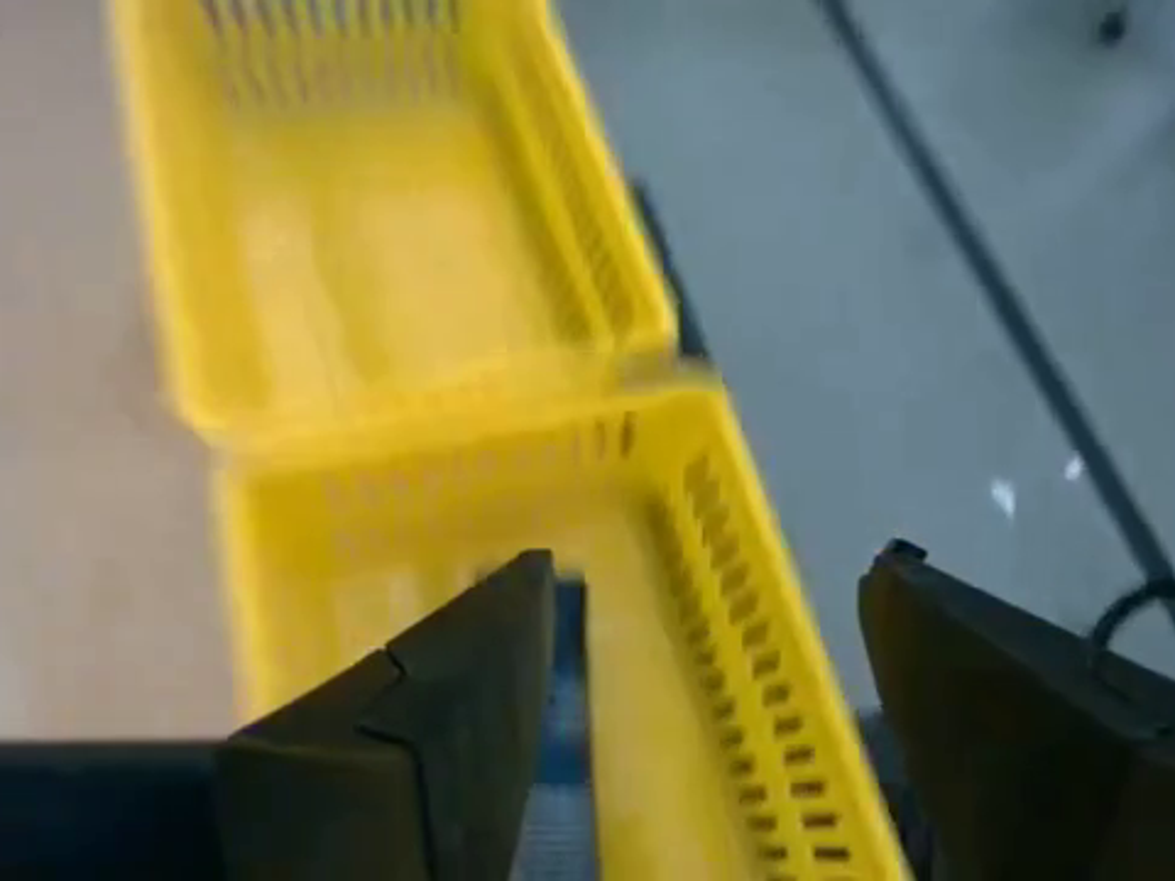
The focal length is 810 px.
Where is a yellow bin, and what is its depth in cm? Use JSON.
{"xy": [397, 245], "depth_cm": 25.5}
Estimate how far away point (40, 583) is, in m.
0.191
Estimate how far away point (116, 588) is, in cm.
19.5
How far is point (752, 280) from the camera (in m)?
1.379
